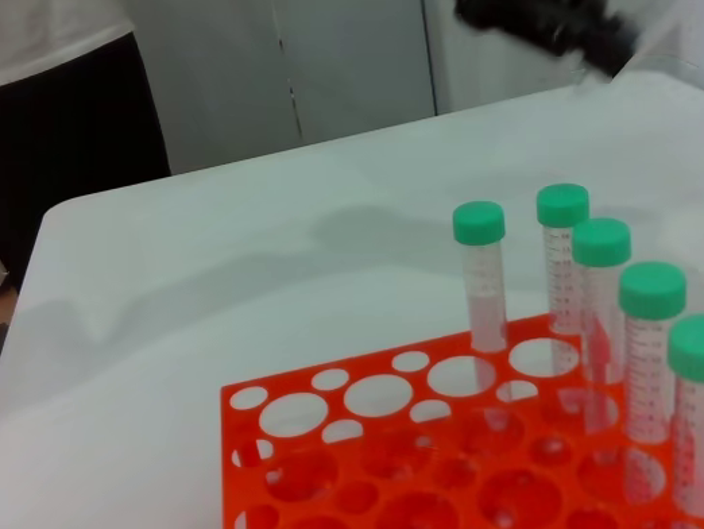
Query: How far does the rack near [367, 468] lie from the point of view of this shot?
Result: 34 cm
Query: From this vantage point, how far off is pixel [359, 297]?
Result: 54 cm
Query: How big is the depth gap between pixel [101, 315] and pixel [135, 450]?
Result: 13 cm
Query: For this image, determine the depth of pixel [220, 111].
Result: 229 cm
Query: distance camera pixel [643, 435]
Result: 31 cm
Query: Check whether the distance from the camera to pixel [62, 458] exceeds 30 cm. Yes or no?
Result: yes
